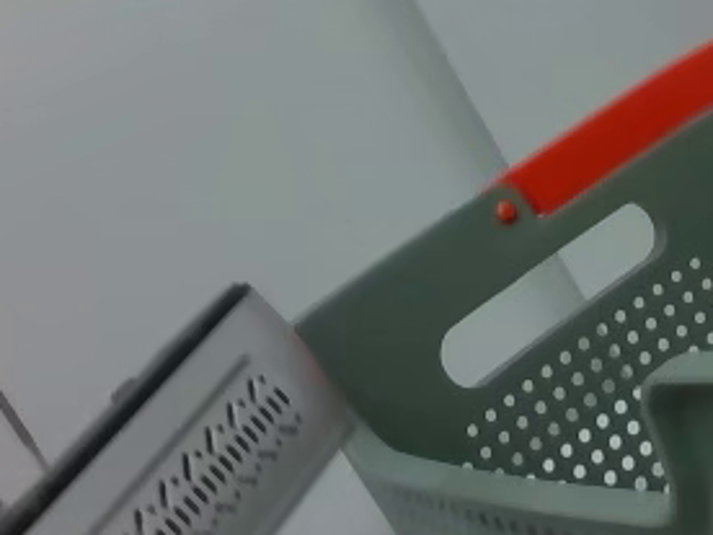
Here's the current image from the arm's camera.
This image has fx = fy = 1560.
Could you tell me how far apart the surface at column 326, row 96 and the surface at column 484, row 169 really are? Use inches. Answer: Close to 4.1 inches.
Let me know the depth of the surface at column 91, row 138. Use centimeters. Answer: Depth: 84.4 centimeters.
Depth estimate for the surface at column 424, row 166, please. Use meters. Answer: It's roughly 0.898 meters from the lens.
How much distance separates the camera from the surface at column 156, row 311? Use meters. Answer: The surface at column 156, row 311 sits about 0.861 meters away.
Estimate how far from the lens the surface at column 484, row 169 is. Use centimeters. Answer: Maybe 90.9 centimeters.
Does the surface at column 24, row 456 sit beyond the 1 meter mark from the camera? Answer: No.
